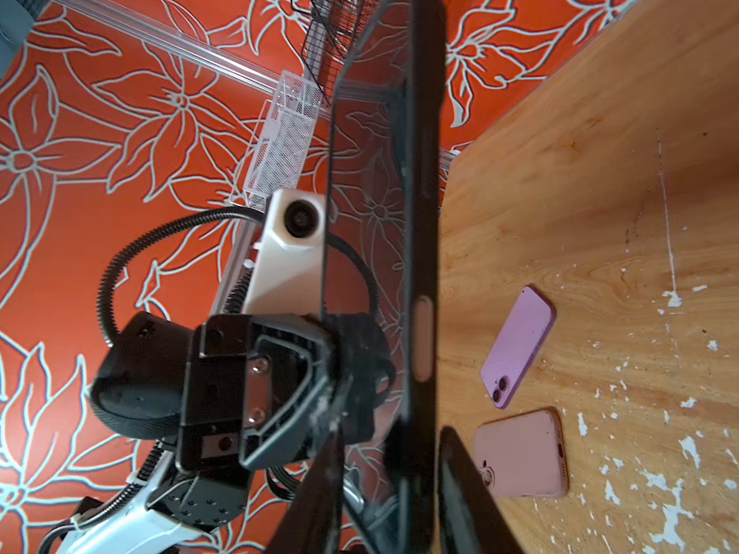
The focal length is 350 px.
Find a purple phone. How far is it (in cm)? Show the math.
Position in the image: (533, 314)
Endpoints: (490, 395), (542, 297)
Span in pixels = √((542 - 490)² + (395 - 297)²) = 111 px
Actual span ≈ 14.6 cm
Distance = focal length · actual span / span in pixels = 350 · 14.6 / 111 = 46.0 cm
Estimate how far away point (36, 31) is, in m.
0.718
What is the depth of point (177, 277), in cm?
72.5
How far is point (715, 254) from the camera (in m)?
0.278
